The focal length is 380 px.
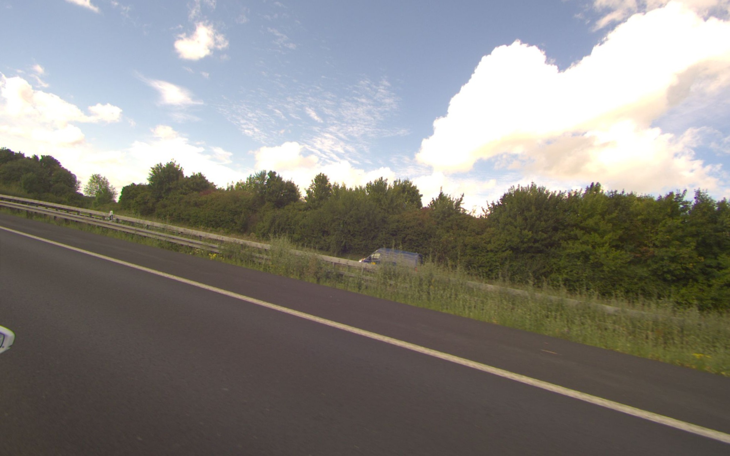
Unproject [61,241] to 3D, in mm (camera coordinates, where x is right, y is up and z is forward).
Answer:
(-10586, -117, 12998)

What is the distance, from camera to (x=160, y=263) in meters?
10.8

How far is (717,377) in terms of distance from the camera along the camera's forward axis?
616 centimetres

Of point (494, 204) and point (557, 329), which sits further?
point (494, 204)

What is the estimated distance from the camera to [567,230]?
38506mm

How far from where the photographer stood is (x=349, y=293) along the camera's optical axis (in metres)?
9.84

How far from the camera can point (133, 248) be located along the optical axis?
13.9 meters

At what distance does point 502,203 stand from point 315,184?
24895 mm

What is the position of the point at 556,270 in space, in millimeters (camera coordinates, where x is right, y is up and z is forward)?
(19032, -3124, 37526)

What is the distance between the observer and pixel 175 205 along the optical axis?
58.9m

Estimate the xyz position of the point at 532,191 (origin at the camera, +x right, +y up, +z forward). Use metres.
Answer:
(19.43, 5.28, 44.01)

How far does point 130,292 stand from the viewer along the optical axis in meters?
6.74

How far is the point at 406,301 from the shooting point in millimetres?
10508

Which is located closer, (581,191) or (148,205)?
(581,191)

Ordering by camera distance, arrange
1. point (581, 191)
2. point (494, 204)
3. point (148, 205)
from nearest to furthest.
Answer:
point (581, 191), point (494, 204), point (148, 205)

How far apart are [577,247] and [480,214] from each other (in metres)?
11.9

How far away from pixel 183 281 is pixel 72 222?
19.6 meters

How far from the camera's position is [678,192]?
3709 cm

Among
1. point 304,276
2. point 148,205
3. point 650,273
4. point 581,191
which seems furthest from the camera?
point 148,205

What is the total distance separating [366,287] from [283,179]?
149 feet

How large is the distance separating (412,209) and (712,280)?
104 ft

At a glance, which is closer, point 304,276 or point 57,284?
point 57,284

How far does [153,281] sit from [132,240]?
11.1 meters
